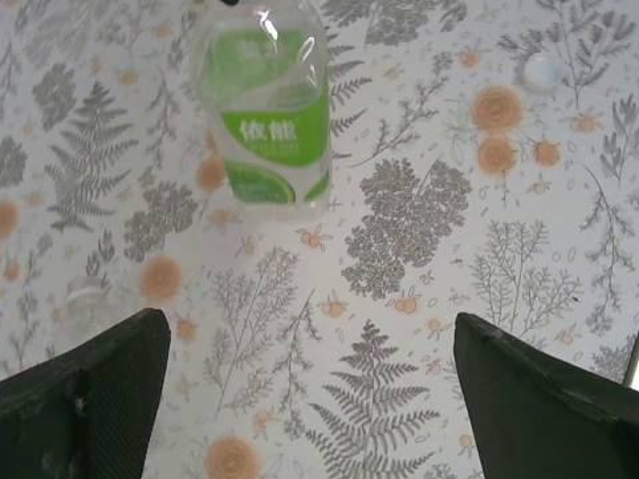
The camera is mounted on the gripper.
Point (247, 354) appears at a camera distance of 43.6 centimeters.
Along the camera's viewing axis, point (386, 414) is 40.3 centimeters out.
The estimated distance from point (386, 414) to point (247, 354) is 12.4 centimeters.
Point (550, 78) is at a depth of 43.4 centimeters.
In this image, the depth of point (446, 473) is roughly 38.6 centimeters.
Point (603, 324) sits 38.8 centimeters from the camera.
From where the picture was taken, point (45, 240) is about 50.1 centimeters away.
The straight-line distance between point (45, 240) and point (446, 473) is 42.0 centimeters.
